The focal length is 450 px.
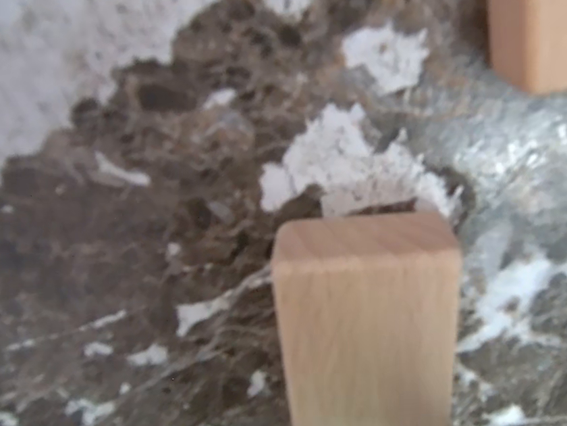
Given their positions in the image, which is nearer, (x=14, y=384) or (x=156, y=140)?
(x=156, y=140)

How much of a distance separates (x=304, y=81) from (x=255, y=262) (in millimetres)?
32

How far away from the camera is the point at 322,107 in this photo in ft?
0.23

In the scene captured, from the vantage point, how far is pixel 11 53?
7.3 cm

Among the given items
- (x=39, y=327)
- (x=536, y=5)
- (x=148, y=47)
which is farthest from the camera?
(x=39, y=327)

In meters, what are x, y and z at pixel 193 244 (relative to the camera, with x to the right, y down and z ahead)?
(-0.014, 0.005, 0.084)

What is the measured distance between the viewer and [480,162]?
0.234ft

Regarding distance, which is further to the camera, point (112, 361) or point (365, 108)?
point (112, 361)

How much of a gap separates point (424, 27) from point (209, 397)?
79 millimetres

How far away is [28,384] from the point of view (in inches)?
3.94

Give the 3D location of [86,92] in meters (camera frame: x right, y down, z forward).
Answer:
(-0.027, -0.016, 0.074)

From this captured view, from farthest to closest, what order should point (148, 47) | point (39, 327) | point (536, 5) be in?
point (39, 327)
point (148, 47)
point (536, 5)

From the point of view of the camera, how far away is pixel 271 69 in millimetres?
70

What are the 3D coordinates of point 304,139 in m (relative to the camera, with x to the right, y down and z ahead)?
(0.004, -0.011, 0.074)

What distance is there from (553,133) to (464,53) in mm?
20

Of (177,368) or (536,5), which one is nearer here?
(536,5)

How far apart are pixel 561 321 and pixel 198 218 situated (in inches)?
2.88

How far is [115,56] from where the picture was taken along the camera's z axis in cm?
7.1

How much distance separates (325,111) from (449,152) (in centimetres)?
2.1

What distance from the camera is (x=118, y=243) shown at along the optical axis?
0.09m

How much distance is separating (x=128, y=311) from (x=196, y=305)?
12 millimetres

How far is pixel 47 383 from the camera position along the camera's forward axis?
0.10 m

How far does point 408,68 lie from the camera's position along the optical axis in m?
0.07
